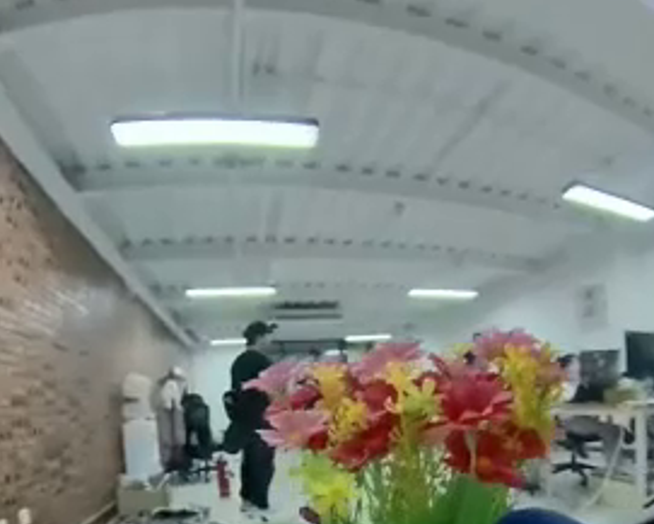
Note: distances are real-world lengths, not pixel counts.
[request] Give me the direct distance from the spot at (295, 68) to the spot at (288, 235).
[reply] 234 cm
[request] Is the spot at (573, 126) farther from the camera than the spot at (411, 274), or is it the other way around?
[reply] the spot at (411, 274)
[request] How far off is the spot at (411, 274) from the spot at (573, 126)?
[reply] 287 cm
